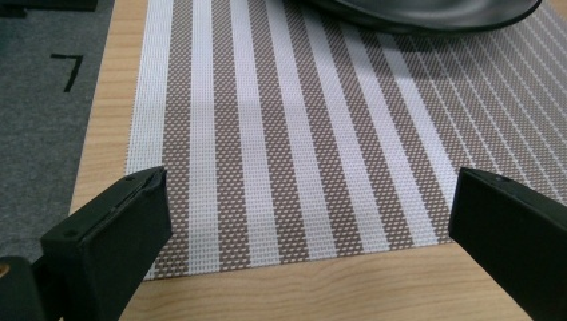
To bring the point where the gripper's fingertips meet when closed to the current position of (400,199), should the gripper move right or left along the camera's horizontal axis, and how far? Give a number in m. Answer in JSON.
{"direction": "right", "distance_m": 0.043}

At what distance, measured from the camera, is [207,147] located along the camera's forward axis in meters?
0.130

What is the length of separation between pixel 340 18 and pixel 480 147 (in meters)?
0.107

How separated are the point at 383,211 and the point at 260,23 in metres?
0.129

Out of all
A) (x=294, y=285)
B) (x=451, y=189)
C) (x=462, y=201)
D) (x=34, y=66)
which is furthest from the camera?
(x=34, y=66)

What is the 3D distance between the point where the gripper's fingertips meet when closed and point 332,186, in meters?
0.019

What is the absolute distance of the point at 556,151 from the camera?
15.5 cm

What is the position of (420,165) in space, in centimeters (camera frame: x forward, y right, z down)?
(14.0, 6.6, 0.2)

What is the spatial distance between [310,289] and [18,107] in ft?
3.591

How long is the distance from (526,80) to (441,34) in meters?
0.073

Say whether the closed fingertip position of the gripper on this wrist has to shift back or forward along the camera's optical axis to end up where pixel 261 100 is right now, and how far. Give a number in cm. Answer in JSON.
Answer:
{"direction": "forward", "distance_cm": 3.3}

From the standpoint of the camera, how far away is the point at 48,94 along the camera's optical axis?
0.878m

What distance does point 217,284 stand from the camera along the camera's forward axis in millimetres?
104

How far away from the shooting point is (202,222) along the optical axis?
0.374ft

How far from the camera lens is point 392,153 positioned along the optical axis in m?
0.141

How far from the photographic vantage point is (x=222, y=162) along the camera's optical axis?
0.127 m

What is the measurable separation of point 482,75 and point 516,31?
0.217ft

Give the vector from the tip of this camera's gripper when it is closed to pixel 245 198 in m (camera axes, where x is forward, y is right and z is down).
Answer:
(0.007, -0.025, 0.008)

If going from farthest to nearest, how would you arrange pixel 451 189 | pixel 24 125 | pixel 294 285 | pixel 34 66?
pixel 34 66, pixel 24 125, pixel 451 189, pixel 294 285

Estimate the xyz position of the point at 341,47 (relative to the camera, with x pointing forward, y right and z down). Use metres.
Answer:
(0.173, 0.035, -0.068)

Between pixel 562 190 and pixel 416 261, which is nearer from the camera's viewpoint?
pixel 416 261

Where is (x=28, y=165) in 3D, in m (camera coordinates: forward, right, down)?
(0.764, -0.676, 0.012)

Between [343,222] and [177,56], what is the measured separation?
119mm

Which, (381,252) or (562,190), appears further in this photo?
(562,190)

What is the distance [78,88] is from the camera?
0.903 metres

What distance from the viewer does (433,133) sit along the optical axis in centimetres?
15.1
